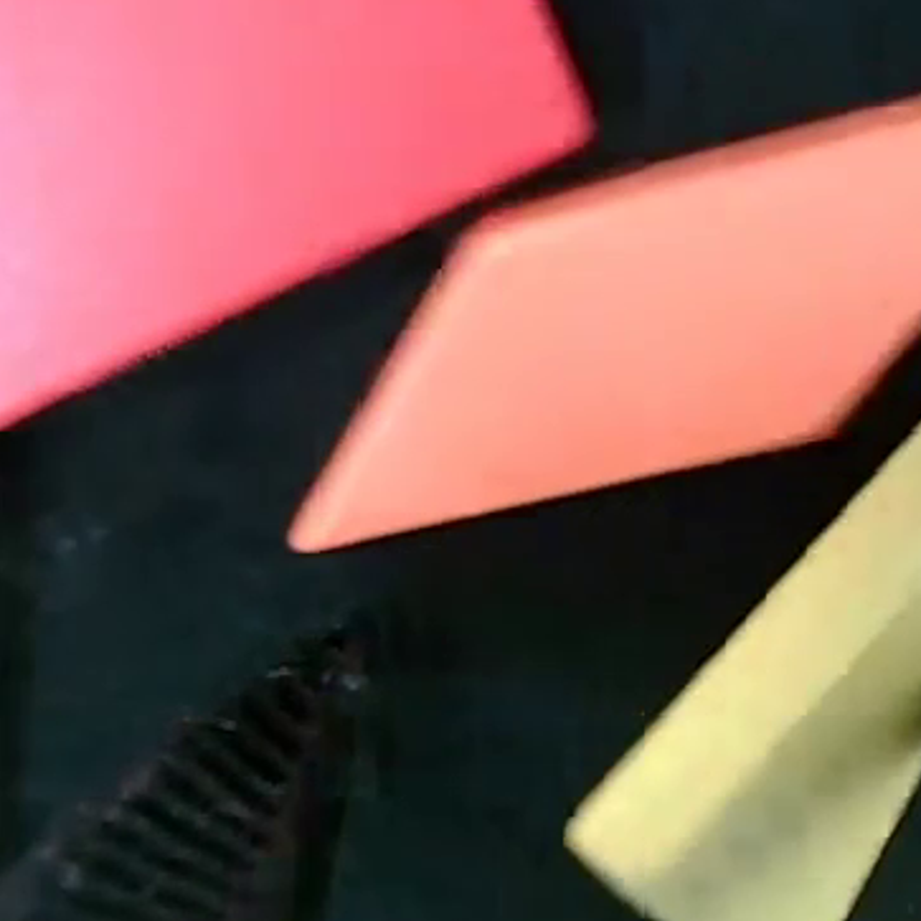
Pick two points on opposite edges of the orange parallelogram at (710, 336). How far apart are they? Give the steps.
True size ≈ 2.8 cm
Opposite edges: (664, 160), (742, 455)
Size in the image = √((742 - 664)² + (455 - 160)²) = 305 px
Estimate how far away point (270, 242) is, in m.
0.094
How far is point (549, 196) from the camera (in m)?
0.099
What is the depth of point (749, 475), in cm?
11.0
